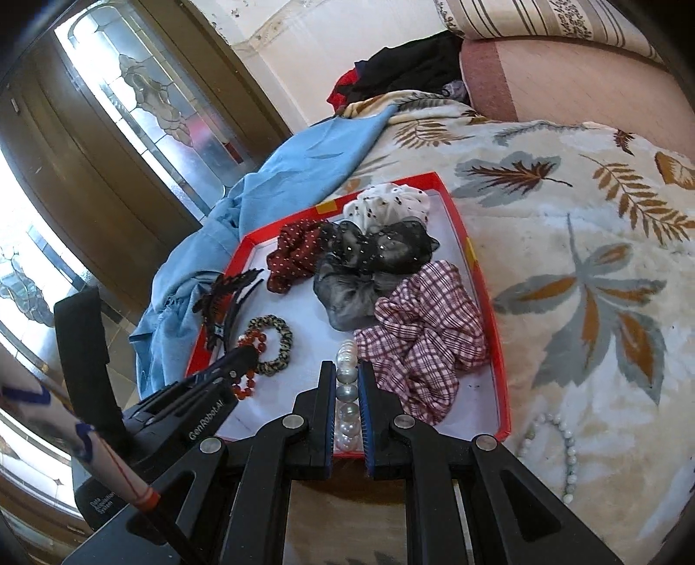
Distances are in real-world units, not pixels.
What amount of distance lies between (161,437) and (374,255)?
0.17 metres

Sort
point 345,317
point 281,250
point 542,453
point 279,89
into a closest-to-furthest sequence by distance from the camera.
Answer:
point 542,453, point 345,317, point 281,250, point 279,89

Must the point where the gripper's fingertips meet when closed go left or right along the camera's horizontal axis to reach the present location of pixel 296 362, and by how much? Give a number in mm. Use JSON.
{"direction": "left", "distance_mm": 39}

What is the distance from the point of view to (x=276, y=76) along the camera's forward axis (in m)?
0.88

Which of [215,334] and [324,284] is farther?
[215,334]

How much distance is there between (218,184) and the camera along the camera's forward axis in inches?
36.37

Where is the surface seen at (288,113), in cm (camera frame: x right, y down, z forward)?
(-25.3, -86.7, 100.0)

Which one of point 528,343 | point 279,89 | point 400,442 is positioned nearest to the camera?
point 400,442

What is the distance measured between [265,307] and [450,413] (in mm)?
205

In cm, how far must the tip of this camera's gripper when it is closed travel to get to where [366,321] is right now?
6.7

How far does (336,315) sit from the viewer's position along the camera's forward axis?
19.7 centimetres

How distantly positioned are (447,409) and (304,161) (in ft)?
1.87

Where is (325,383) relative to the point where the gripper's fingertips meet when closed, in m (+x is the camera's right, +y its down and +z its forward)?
(-0.008, -0.006, -0.033)

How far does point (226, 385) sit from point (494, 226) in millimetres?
251

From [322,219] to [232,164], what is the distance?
0.88 m

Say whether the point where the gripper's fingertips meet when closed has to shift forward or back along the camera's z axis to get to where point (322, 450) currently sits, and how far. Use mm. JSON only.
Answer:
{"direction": "back", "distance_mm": 63}

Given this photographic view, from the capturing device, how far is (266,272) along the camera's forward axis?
312mm

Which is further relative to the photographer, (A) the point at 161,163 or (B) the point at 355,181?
(A) the point at 161,163

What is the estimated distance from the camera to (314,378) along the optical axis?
195 mm

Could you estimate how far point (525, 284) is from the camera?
16.7cm

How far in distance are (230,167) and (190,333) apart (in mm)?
906

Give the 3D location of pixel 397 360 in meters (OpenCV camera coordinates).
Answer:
(0.029, 0.032, 0.138)

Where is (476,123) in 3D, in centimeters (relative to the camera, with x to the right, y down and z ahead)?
(25.1, -33.3, 37.5)

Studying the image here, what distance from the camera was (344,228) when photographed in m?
0.19

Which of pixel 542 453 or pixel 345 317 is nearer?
pixel 542 453

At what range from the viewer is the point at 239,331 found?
0.869 ft

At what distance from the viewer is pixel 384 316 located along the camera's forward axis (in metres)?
0.15
